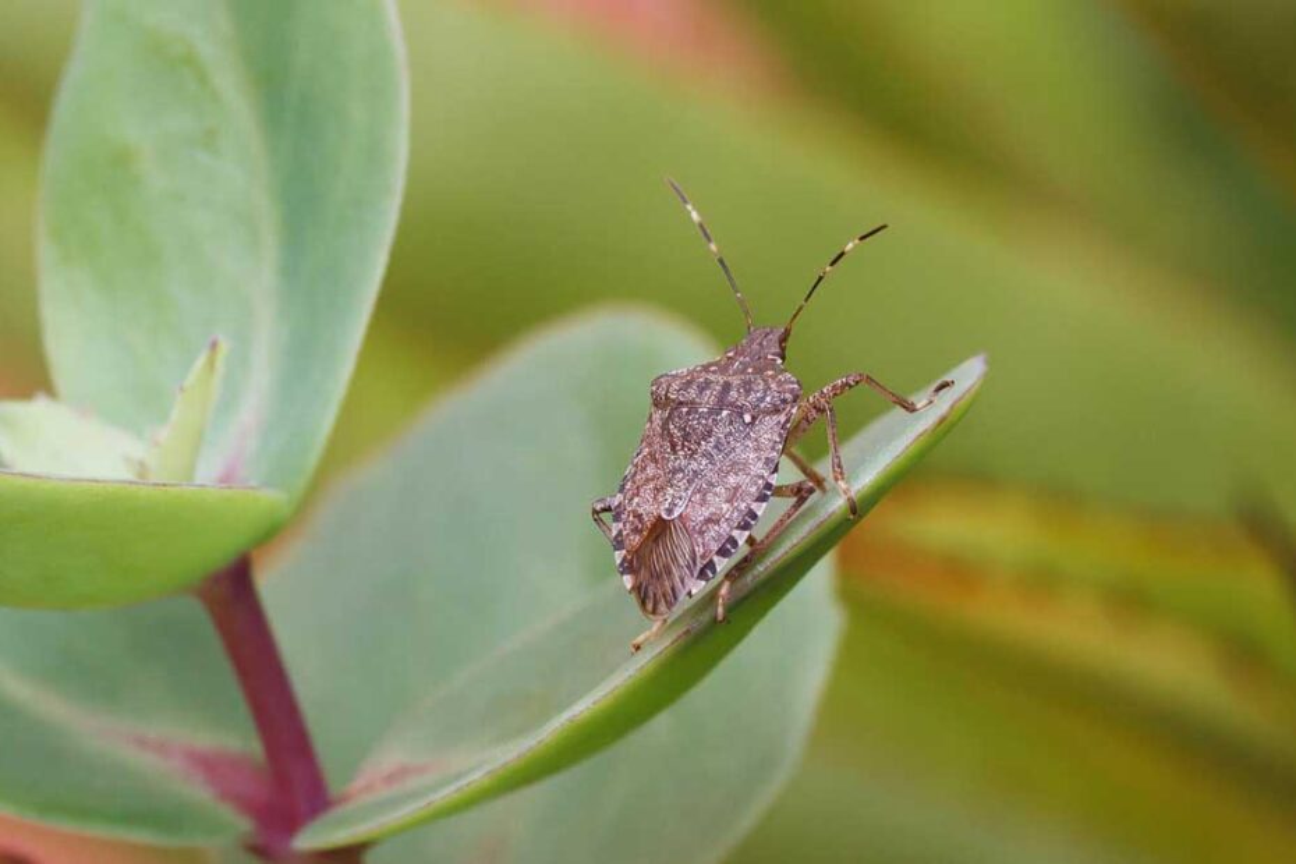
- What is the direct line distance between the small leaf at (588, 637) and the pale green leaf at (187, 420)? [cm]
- 2.2 cm
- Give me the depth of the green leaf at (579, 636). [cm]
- 11.4 cm
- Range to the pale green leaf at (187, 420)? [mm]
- 114 mm
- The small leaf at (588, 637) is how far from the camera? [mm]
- 114 mm
